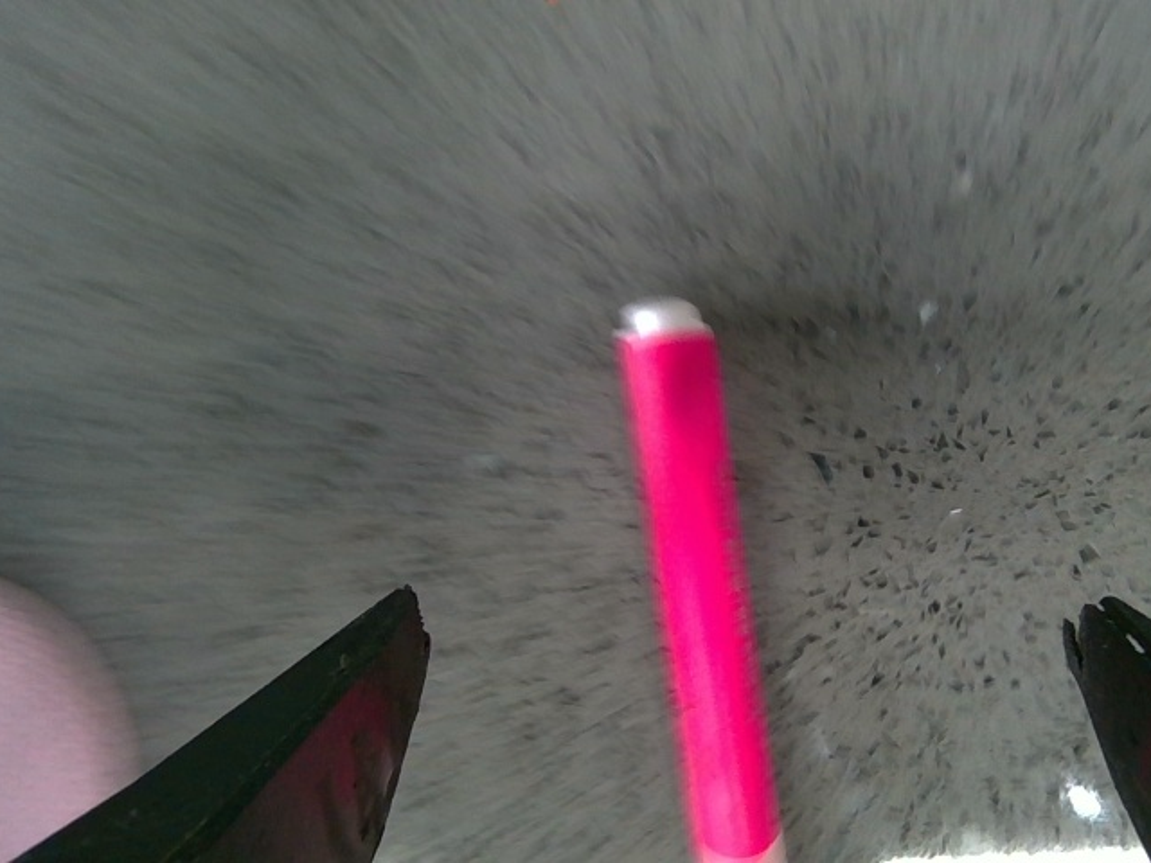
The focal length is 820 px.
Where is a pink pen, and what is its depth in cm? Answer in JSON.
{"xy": [669, 360], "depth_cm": 13.3}
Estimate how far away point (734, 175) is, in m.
0.146
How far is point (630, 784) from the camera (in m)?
0.150
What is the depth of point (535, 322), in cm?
15.0
